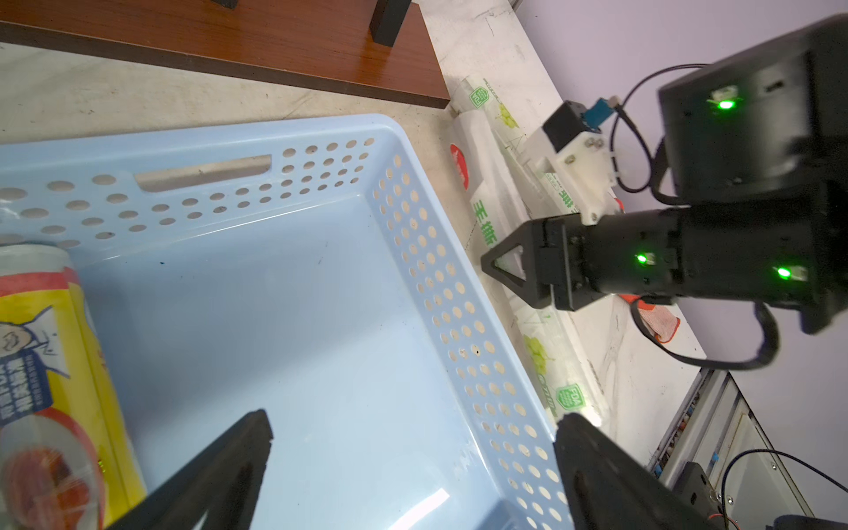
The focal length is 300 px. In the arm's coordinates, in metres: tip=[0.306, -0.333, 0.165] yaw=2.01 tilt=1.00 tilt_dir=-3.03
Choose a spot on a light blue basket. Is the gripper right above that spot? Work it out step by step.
Light blue basket: at (284, 291)
Spot straight below the gripper: (329, 423)
Error right in the image ~ -0.045 m
Error up in the image ~ 0.084 m
Image right, in the arm's axes = (cos(yaw), sin(yaw)) = (cos(2.01), sin(2.01)) = (-0.425, 0.905)
Image up, in the arm's axes = (-sin(yaw), cos(yaw)) = (-0.905, -0.425)
Move = error right * image right + error up * image up = -0.045 * (-0.425, 0.905) + 0.084 * (-0.905, -0.425) = (-0.057, -0.076) m
New position = tip + move = (0.306, -0.333) + (-0.057, -0.076) = (0.249, -0.409) m
Length of the move = sqrt((-0.057)**2 + (-0.076)**2) = 0.095 m
Lined up (within 0.02 m)? 0.095 >= 0.02, so no
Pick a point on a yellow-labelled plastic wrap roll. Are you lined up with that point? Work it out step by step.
Yellow-labelled plastic wrap roll: at (72, 482)
Spot straight below the gripper: (329, 423)
Error right in the image ~ -0.115 m
Error up in the image ~ -0.020 m
Image right, in the arm's axes = (cos(yaw), sin(yaw)) = (cos(2.01), sin(2.01)) = (-0.425, 0.905)
Image up, in the arm's axes = (-sin(yaw), cos(yaw)) = (-0.905, -0.425)
Move = error right * image right + error up * image up = -0.115 * (-0.425, 0.905) + (-0.020) * (-0.905, -0.425) = (0.067, -0.096) m
New position = tip + move = (0.306, -0.333) + (0.067, -0.096) = (0.373, -0.429) m
Length of the move = sqrt(0.067**2 + (-0.096)**2) = 0.117 m
Lined up (within 0.02 m)? 0.117 >= 0.02, so no
